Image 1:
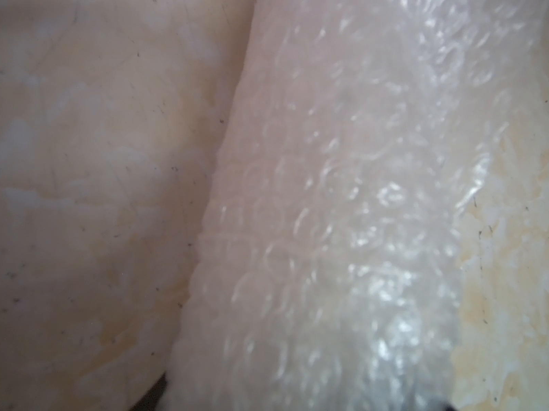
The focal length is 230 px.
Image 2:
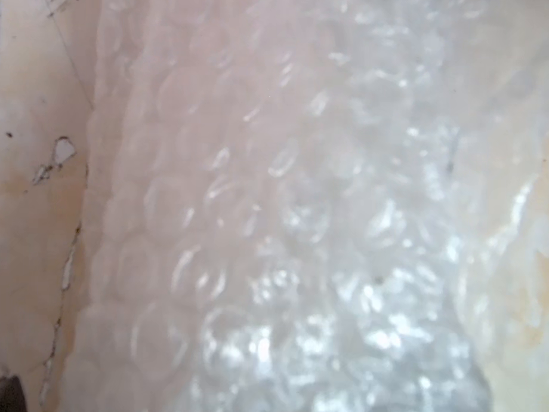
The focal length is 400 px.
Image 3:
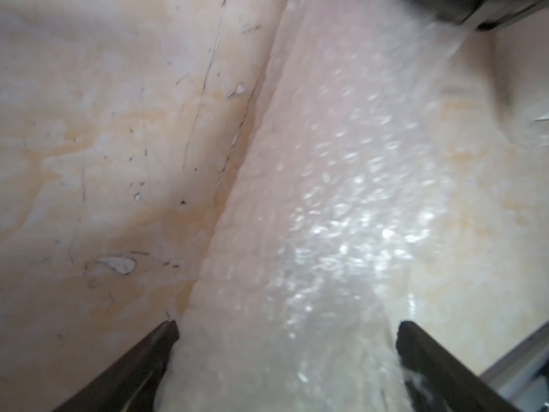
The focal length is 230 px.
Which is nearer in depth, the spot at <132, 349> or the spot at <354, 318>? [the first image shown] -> The spot at <354, 318>.
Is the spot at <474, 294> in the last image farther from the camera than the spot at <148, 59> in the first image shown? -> Yes.
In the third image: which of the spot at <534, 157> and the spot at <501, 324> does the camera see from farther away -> The spot at <534, 157>.
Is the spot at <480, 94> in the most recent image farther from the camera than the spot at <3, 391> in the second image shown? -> Yes.
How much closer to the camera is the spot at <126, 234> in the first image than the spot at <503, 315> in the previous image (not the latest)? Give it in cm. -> 7.4 centimeters.
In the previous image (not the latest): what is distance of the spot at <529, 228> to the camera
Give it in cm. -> About 18.3 centimeters.
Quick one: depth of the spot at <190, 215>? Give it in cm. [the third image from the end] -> About 10.5 centimeters.
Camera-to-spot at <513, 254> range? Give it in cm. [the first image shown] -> About 15.2 centimeters.
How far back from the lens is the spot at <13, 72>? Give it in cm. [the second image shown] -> About 10.4 centimeters.
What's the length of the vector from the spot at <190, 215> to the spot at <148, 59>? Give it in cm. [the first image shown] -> About 7.0 centimeters.
